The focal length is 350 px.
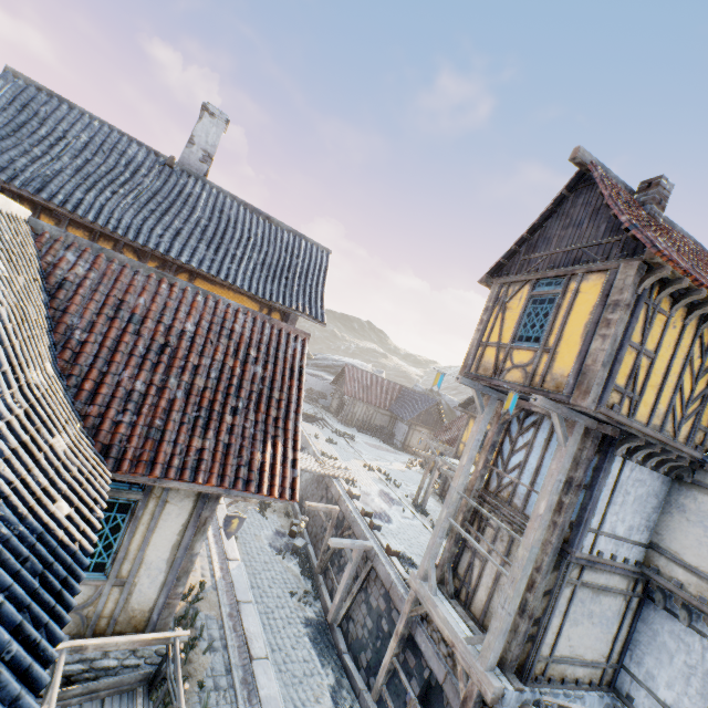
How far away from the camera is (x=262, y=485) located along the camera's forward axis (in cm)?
623

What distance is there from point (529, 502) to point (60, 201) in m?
13.7

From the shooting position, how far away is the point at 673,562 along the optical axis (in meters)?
8.05

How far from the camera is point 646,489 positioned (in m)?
8.38

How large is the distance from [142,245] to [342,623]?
14009 mm

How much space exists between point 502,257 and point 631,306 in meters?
4.16

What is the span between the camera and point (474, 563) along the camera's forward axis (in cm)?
990

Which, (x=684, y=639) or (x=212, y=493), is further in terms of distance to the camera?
(x=684, y=639)

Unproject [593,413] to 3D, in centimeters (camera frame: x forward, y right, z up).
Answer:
(682, 462, -114)

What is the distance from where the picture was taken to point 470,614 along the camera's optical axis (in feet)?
30.7

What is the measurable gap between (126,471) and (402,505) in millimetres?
16574

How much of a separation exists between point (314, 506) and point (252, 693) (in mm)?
8696

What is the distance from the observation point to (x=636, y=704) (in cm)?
817

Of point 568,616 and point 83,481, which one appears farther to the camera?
point 568,616

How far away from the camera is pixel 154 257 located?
984cm

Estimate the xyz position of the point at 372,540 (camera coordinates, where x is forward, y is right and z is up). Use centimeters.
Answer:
(1377, 71, -725)

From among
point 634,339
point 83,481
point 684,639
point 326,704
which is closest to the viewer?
point 83,481

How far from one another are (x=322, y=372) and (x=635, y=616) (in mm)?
48174

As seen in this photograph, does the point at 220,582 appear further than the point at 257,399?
Yes

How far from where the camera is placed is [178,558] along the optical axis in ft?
19.9

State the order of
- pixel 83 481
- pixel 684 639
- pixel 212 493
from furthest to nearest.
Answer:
pixel 684 639
pixel 212 493
pixel 83 481

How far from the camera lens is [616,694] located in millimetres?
8523

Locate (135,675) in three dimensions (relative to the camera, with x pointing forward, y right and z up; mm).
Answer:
(5453, -3366, -4950)
